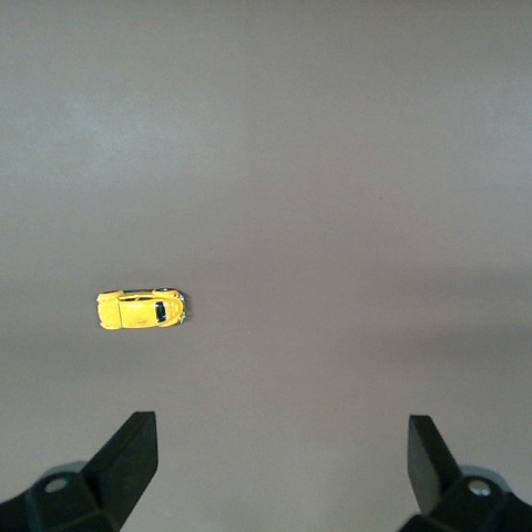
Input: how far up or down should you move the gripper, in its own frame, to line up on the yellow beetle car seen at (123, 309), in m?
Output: down: 0.031
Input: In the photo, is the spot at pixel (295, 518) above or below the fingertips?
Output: below
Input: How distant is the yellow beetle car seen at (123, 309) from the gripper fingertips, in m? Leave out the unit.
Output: 0.410
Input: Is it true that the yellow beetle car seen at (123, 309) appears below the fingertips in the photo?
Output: no
